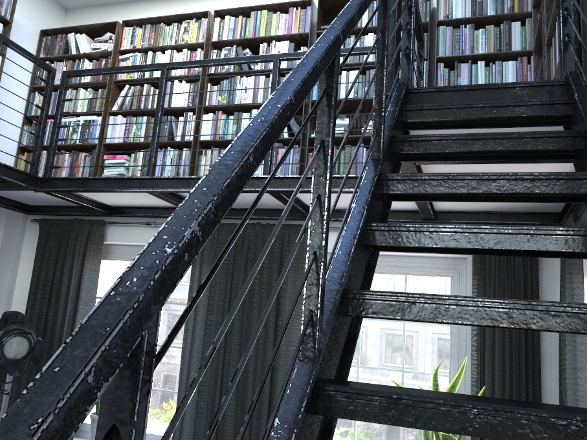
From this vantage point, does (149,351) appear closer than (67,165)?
Yes

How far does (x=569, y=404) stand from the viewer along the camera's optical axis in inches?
123

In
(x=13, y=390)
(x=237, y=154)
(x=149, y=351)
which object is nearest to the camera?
(x=149, y=351)

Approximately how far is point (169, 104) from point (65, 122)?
1.02 meters

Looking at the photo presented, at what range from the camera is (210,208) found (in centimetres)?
58

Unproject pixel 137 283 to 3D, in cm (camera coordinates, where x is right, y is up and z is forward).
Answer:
(-13, -5, 47)

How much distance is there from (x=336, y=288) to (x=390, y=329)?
3.18m

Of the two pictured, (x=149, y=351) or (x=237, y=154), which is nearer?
(x=149, y=351)

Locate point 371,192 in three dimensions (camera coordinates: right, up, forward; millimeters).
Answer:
(195, 70, 1434)

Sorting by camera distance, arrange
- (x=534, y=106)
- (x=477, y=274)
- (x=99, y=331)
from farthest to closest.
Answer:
(x=477, y=274) → (x=534, y=106) → (x=99, y=331)

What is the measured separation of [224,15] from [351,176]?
2.24 m

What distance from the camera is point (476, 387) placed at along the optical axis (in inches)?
145

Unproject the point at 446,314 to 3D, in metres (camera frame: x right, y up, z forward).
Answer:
(0.30, -0.18, 1.13)

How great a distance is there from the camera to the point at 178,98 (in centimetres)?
465

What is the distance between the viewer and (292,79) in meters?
0.88

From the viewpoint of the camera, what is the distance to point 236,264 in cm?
439

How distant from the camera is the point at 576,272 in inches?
126

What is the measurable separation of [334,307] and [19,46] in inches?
143

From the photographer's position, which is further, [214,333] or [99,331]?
[214,333]

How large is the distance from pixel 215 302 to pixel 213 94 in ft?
5.39

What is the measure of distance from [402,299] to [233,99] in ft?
11.7

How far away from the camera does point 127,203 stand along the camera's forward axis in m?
4.69

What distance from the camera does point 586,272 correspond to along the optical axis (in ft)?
11.3
